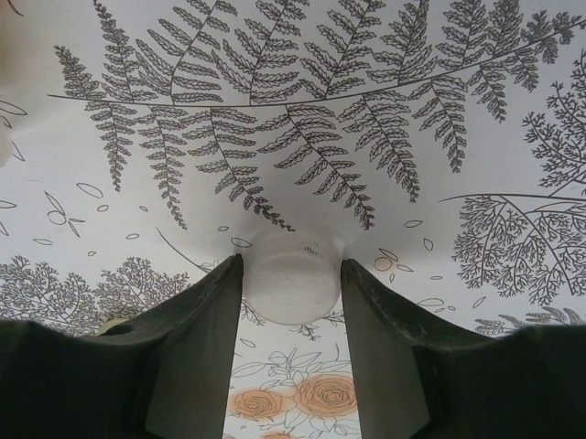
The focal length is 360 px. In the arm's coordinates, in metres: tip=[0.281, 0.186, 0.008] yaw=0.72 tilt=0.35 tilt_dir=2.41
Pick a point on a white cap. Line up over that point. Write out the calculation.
White cap: pixel (291, 269)
Spot straight below the gripper: (290, 264)
Error right in the image ≈ 0.001 m
Error up in the image ≈ 0.006 m
Image right, in the arm's axes = (cos(yaw), sin(yaw)) = (cos(0.72), sin(0.72)) = (0.752, 0.659)
Image up, in the arm's axes = (-sin(yaw), cos(yaw)) = (-0.659, 0.752)
Move = error right × image right + error up × image up = 0.001 × (0.752, 0.659) + 0.006 × (-0.659, 0.752) = (-0.003, 0.005) m
Goal = tip + move = (0.281, 0.186) + (-0.003, 0.005) = (0.278, 0.191) m
Length of the move = √((-0.003)² + 0.005²) = 0.006 m
Lined up to begin with (within 0.02 m)? 0.006 < 0.02, so yes
